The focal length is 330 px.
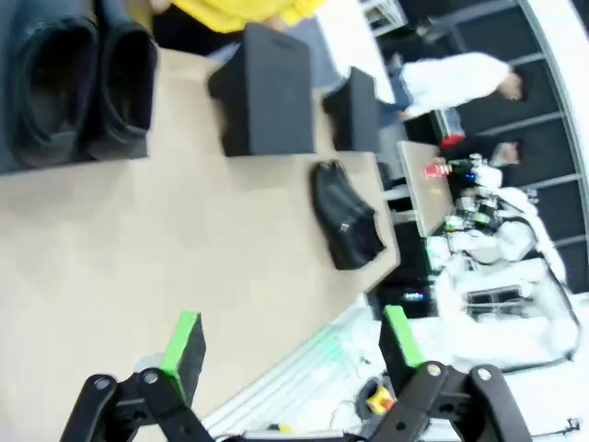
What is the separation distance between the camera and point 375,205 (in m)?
1.06

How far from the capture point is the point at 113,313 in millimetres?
362

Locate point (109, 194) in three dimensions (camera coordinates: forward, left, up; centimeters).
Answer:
(38.8, 24.0, 4.1)

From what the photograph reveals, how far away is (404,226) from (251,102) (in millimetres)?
1736

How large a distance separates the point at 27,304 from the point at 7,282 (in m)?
0.03

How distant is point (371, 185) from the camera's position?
1066 millimetres

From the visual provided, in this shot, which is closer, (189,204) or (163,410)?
(163,410)

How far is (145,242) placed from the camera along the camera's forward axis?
0.42 metres

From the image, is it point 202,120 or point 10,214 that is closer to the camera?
point 10,214

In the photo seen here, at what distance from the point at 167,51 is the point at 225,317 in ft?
1.51

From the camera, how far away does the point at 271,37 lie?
1.820ft

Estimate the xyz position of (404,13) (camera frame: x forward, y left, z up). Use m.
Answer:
(3.942, -1.588, 3.056)

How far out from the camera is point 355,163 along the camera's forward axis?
100.4 cm

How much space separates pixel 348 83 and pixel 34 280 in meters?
0.84

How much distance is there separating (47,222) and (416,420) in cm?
40.1

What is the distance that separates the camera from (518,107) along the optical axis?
3.39 meters

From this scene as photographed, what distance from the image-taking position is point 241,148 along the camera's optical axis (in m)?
0.55

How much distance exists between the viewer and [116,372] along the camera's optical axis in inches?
13.52

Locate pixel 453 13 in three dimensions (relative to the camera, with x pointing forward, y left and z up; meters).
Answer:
(3.516, -2.160, 2.883)

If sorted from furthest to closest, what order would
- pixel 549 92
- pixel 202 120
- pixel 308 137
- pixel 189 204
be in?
1. pixel 549 92
2. pixel 308 137
3. pixel 202 120
4. pixel 189 204

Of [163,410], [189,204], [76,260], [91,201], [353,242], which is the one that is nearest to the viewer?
[163,410]

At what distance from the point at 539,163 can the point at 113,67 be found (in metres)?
4.58

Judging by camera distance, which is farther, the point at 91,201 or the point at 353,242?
the point at 353,242
